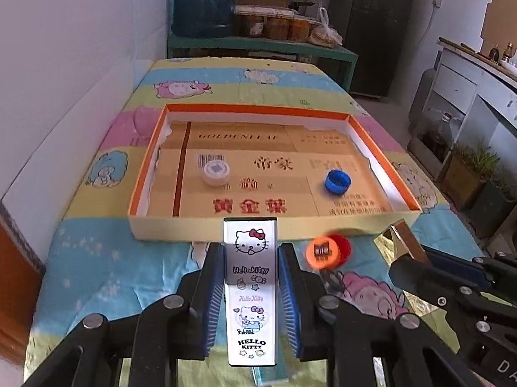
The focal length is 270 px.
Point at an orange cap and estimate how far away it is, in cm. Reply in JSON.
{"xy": [321, 253], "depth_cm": 22.1}
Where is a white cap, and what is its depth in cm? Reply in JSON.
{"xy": [215, 173], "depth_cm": 28.7}
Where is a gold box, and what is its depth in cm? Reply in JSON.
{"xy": [404, 239], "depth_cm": 13.4}
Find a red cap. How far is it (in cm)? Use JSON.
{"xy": [343, 246], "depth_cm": 23.5}
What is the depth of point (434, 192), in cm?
33.7
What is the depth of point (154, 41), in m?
0.68
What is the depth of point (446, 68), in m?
1.09
